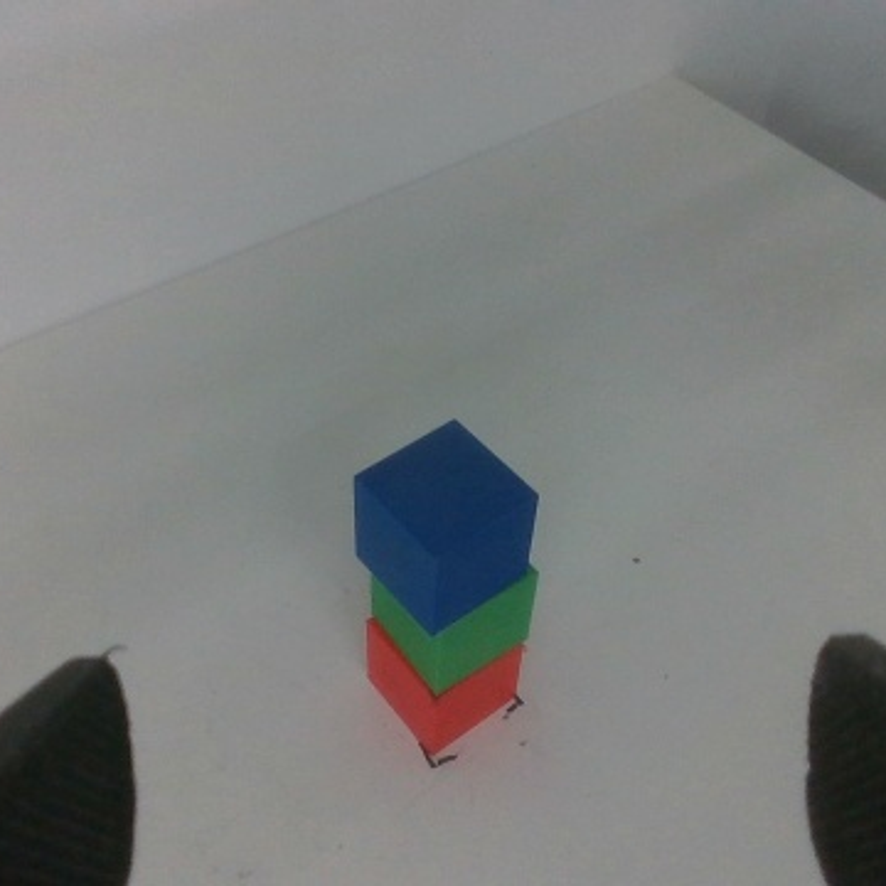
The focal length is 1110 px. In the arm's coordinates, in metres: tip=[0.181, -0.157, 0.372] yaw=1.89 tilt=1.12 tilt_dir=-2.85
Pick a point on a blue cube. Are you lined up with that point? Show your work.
Blue cube: pixel (446, 505)
Spot straight below the gripper: below the image
Error right in the image ≈ 0.008 m
Error up in the image ≈ 0.199 m
Image right, in the arm's axes = (cos(yaw), sin(yaw)) = (cos(1.89), sin(1.89)) = (-0.314, 0.949)
Image up, in the arm's axes = (-sin(yaw), cos(yaw)) = (-0.949, -0.314)
Move = error right × image right + error up × image up = 0.008 × (-0.314, 0.949) + 0.199 × (-0.949, -0.314) = (-0.191, -0.055) m
Target = tip + move = (0.181, -0.157) + (-0.191, -0.055) = (-0.010, -0.212) m
Length of the move = √((-0.191)² + (-0.055)²) = 0.199 m
Lined up (within 0.02 m)? 0.199 ≥ 0.02, so no
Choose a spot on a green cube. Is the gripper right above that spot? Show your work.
Green cube: pixel (446, 653)
Spot straight below the gripper: below the image
Error right in the image ≈ 0.009 m
Error up in the image ≈ 0.180 m
Image right, in the arm's axes = (cos(yaw), sin(yaw)) = (cos(1.89), sin(1.89)) = (-0.314, 0.949)
Image up, in the arm's axes = (-sin(yaw), cos(yaw)) = (-0.949, -0.314)
Move = error right × image right + error up × image up = 0.009 × (-0.314, 0.949) + 0.180 × (-0.949, -0.314) = (-0.174, -0.048) m
Target = tip + move = (0.181, -0.157) + (-0.174, -0.048) = (0.007, -0.205) m
Length of the move = √((-0.174)² + (-0.048)²) = 0.180 m
Lined up (within 0.02 m)? 0.180 ≥ 0.02, so no
